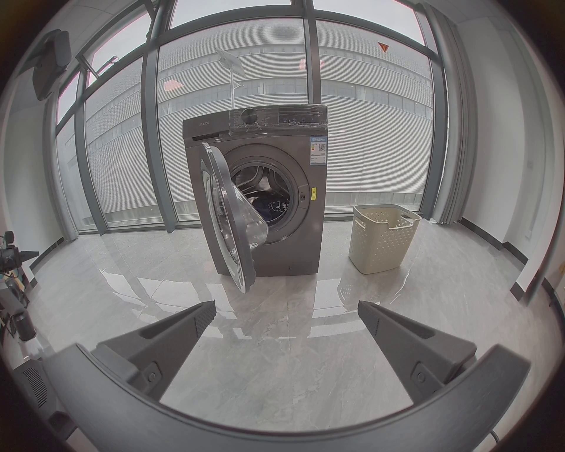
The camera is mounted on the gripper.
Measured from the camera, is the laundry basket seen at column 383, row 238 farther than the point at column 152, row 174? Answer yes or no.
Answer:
No.
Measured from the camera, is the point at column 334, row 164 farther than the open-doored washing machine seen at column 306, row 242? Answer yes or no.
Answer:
Yes.
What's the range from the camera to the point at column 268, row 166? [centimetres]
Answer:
58.0 centimetres.
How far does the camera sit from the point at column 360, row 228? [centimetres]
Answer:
78.2 centimetres.
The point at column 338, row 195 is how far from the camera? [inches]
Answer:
58.1 inches.
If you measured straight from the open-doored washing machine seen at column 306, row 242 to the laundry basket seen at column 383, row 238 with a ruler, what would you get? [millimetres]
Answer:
400 millimetres.
